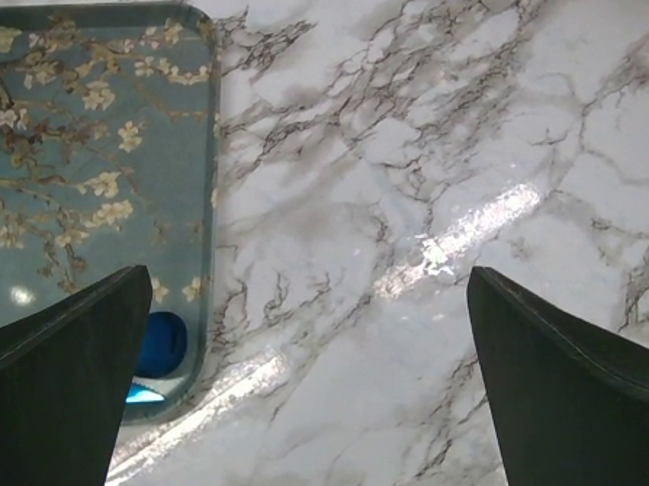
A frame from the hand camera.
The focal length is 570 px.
The front-to-back separation from the surface at (113,283) back to the surface at (445,431) is 0.221m.
From the look of it, the surface at (410,332) is 0.370m from the camera.
From where the picture was taken, the surface at (590,109) is about 0.418m away.
The direct distance between the surface at (2,57) and the surface at (113,283) works out to 0.392m.
The surface at (2,57) is at a depth of 0.430m.
The photo places the surface at (77,229) at a depth of 0.386m.
The photo places the surface at (186,206) at a depth of 0.392m.
